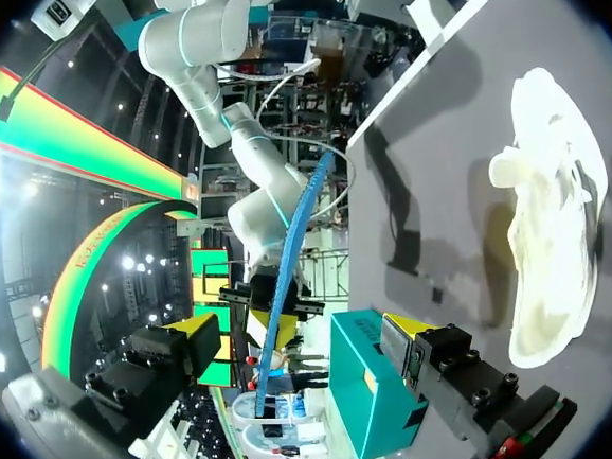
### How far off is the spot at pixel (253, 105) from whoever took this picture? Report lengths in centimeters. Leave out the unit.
229.0

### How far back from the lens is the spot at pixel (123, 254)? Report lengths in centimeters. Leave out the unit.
378.4

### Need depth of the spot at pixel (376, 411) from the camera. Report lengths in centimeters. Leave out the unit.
29.8

